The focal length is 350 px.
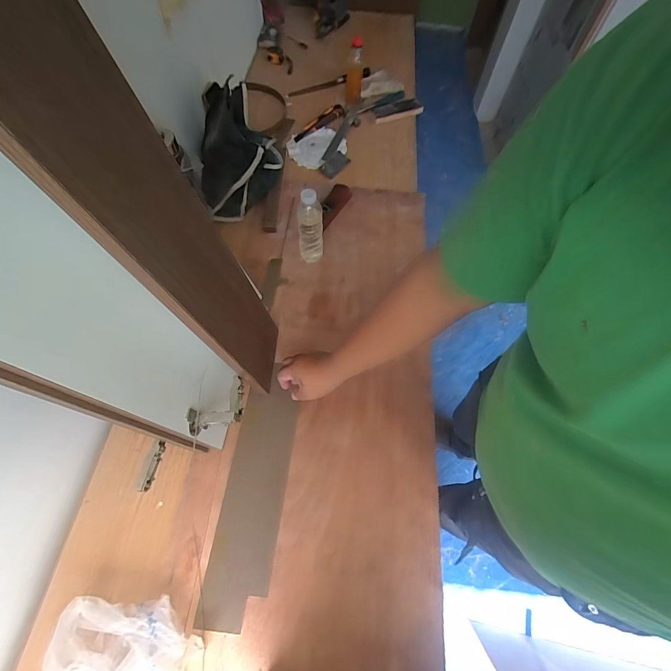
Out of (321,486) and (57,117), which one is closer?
(57,117)

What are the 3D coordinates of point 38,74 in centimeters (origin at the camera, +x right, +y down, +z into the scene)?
(-22.0, -19.3, 25.9)

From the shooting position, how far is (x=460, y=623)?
104.7 cm

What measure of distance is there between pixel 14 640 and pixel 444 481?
1119 mm

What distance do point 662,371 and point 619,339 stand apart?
24mm

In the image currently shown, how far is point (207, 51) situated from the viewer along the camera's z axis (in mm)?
910

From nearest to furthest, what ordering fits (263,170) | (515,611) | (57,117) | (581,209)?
1. (581,209)
2. (57,117)
3. (263,170)
4. (515,611)

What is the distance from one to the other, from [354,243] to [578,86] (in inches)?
27.62

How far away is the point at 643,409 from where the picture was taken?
18.5cm

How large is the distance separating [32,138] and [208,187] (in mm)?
804

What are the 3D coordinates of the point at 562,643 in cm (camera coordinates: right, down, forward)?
(67.0, 90.8, 102.7)

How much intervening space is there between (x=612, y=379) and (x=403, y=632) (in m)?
0.56

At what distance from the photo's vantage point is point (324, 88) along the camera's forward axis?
123.7 centimetres

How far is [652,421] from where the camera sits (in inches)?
7.26

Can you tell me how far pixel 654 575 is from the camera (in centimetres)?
21.6

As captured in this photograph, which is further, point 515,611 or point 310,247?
point 515,611

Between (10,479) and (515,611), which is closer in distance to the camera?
(10,479)

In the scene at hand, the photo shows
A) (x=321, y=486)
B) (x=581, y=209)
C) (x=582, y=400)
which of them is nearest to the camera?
(x=581, y=209)

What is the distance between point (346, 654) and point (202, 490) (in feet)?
1.12

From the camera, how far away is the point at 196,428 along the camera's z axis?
0.57 meters

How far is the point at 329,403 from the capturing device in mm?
697

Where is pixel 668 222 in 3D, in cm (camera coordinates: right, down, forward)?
(15.4, -5.2, 16.1)

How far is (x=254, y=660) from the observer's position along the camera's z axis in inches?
20.35
